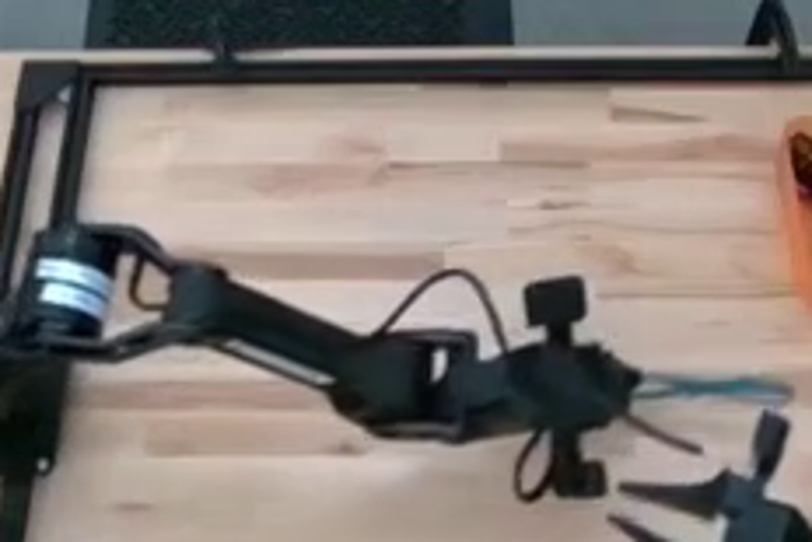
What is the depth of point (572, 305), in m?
0.922
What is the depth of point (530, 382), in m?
0.801
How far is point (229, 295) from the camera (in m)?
0.736
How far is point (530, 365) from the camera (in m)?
0.806
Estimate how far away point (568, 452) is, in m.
0.933
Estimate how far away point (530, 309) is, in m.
0.953
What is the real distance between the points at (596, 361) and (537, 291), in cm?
9.9
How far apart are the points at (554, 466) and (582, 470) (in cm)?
3.1
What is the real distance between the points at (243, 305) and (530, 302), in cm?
29.0
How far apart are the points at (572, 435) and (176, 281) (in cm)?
37.5
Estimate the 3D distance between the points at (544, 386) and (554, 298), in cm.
13.4
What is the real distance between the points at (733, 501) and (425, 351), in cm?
25.4
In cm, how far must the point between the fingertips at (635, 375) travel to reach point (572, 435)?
9.3
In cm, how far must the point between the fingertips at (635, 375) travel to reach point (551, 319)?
11.5
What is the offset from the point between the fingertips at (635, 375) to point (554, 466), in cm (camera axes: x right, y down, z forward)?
-7.6, 6.9, -5.9
